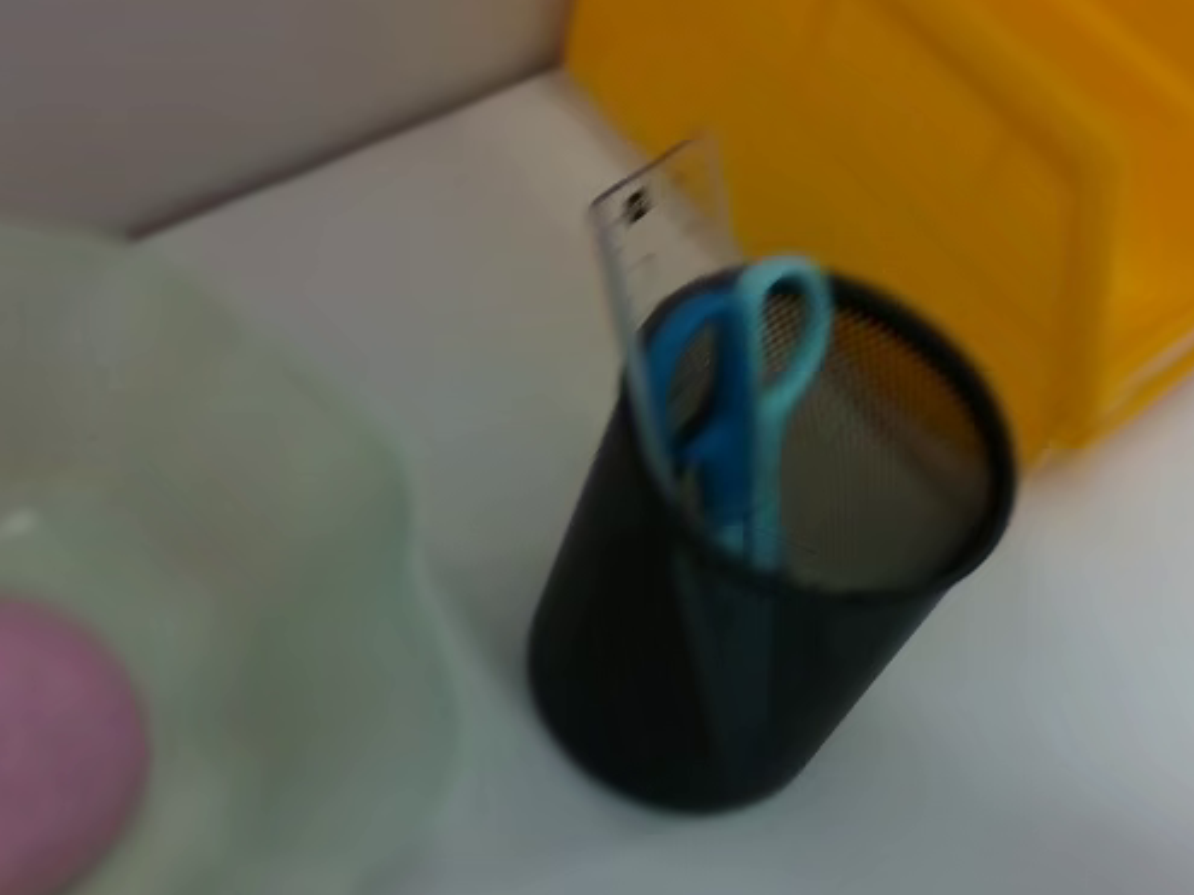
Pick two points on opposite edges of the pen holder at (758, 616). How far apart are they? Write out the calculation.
Actual size: about 12.9 cm
Edge pixels: (565, 749), (931, 329)
Size in pixels = sqrt((931 - 565)^2 + (749 - 329)^2) = 557 px
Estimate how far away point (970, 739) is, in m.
0.383
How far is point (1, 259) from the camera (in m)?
0.336
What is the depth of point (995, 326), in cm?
38.6
